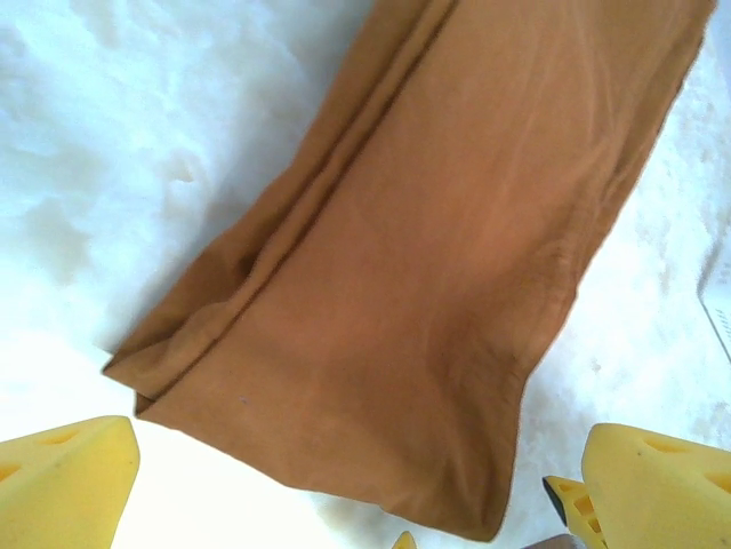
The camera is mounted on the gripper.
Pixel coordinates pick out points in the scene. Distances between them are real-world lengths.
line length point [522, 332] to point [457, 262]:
0.079 m
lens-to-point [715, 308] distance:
0.476 m
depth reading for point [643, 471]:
0.077 m
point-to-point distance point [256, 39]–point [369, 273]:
0.120 m
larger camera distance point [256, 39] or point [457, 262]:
point [457, 262]
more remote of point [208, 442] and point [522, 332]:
point [522, 332]
